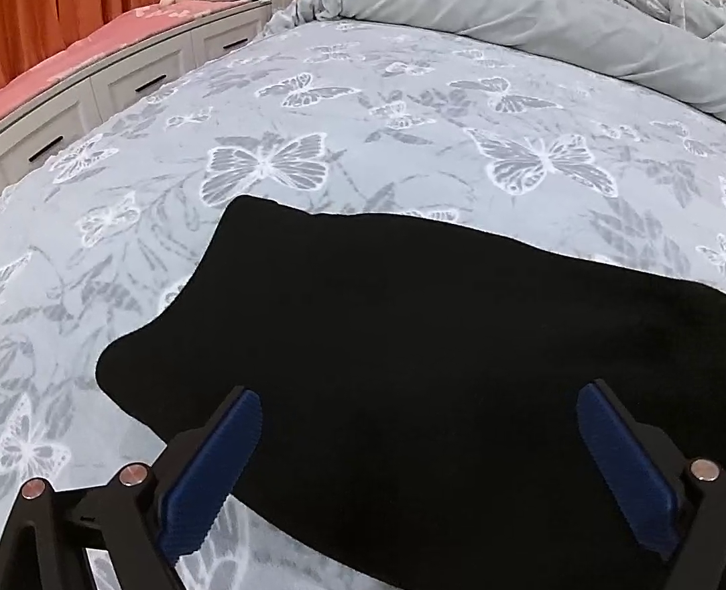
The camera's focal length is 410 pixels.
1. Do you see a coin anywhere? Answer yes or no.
no
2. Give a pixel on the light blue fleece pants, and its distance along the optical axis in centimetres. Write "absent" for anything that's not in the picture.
absent
3. Estimate the distance between the camera and the butterfly-print bedspread located at (419, 133). (Unit: centimetres) Leave out the unit. Write "absent" for anything that's not in the picture.
40.4
4. How far is it from the surface at (495, 524) over to the surface at (533, 139), in centimetres? Leave out the unit.
39.3
5. Which object has the greater depth, the surface at (425, 273) or the surface at (434, 389)?
surface at (425, 273)
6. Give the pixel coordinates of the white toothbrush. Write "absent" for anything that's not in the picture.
absent
